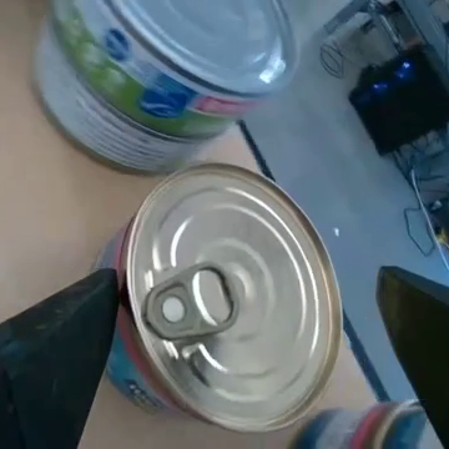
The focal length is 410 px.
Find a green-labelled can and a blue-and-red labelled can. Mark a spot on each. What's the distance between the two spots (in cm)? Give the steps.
Green-labelled can: at (182, 60), depth ≈ 12.1 cm
Blue-and-red labelled can: at (223, 354), depth ≈ 11.3 cm
Gap across the image ≈ 8.6 cm
Depth gap = 12.1 − 11.3 = 0.8 cm
Straight-line distance = √(gap across the image² + depth gap²) = √(8.6² + 0.8²) = 8.6 cm
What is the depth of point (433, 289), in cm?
8.7
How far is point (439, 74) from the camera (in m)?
2.121
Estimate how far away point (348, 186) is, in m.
2.119
